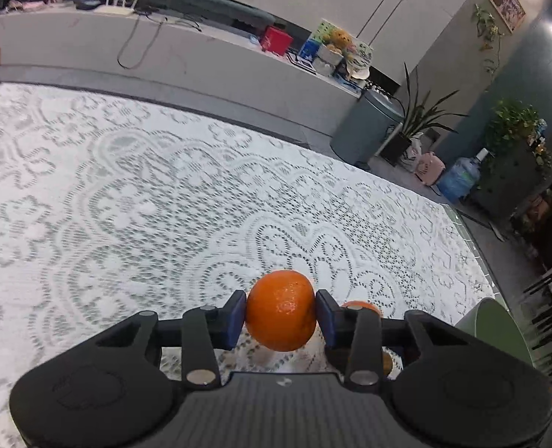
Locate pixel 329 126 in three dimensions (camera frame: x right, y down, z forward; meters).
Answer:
(0.309, -0.571, 1.541)

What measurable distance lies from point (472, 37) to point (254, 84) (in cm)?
165.5

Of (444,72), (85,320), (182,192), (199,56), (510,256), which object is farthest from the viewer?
(510,256)

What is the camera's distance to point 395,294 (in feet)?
0.959

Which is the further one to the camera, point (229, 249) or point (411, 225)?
point (411, 225)

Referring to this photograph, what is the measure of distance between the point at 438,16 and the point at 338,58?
0.825 meters

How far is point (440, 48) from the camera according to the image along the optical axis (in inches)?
54.28

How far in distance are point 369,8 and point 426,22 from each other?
42.6 cm

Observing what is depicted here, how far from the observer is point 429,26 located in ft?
4.112

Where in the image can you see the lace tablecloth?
[133,205]

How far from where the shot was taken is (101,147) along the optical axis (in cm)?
23.3

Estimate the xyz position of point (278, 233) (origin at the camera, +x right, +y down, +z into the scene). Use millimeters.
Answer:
(3, 9, 270)

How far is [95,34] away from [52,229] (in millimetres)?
1305

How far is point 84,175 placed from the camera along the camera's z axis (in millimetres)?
204

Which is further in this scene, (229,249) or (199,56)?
(199,56)

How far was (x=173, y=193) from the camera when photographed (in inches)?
9.54

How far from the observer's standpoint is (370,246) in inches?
13.03

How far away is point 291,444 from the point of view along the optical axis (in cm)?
3.9
